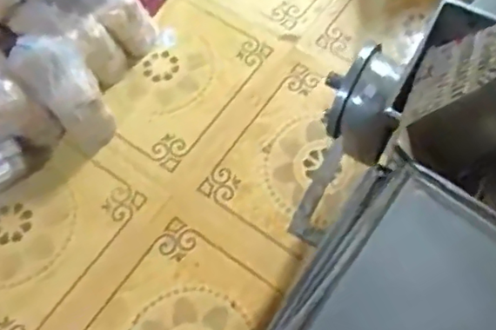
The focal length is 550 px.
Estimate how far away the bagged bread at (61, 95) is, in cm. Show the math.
Endpoints: (20, 36), (111, 140)
Actual size ≈ 35.1 cm
Apparent size = √((111 - 20)² + (140 - 36)²) = 138 px
Distance = focal length · actual size / apparent size = 550 · 35.1 / 138 = 139.9 cm
